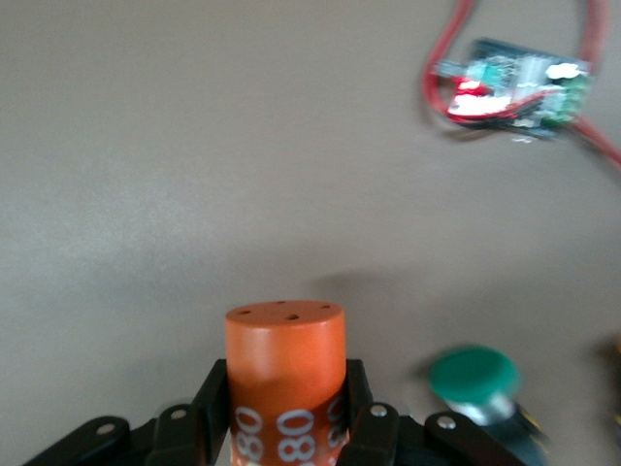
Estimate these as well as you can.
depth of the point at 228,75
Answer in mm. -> 188
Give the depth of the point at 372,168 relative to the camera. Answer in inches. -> 7.4
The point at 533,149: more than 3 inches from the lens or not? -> yes
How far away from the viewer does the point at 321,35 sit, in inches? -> 7.2
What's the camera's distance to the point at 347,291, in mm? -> 196
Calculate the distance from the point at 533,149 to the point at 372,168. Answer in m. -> 0.078
